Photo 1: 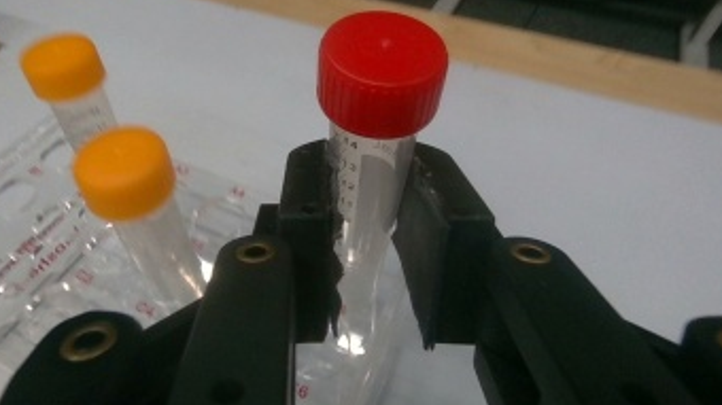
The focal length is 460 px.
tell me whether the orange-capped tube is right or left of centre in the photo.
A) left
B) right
A)
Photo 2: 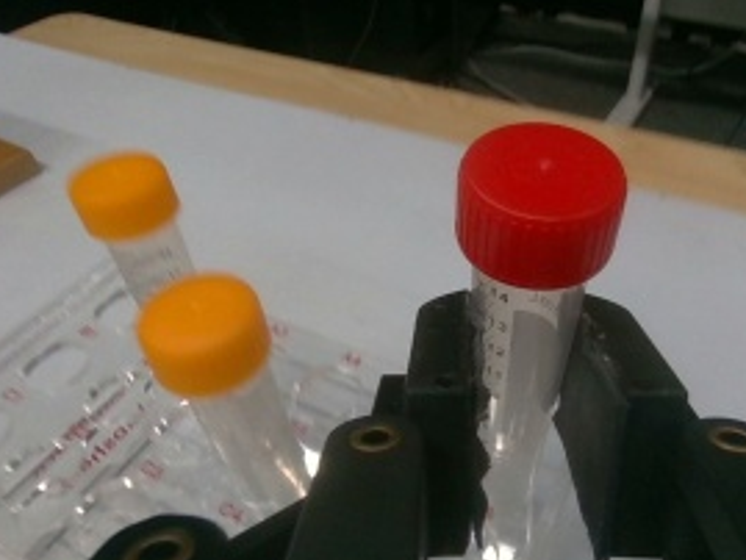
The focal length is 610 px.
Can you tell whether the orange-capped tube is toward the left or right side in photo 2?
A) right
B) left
B)
